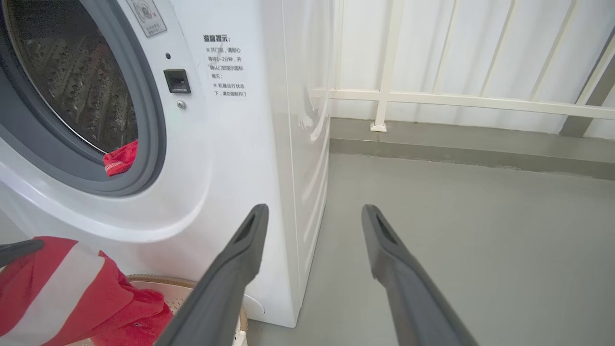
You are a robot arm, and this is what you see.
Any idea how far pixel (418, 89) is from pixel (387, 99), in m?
0.157

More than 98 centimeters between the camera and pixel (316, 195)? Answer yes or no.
no

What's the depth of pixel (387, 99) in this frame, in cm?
106.7

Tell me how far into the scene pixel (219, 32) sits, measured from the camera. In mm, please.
180

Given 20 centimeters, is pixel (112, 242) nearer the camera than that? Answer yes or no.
no

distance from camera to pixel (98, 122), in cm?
55.6

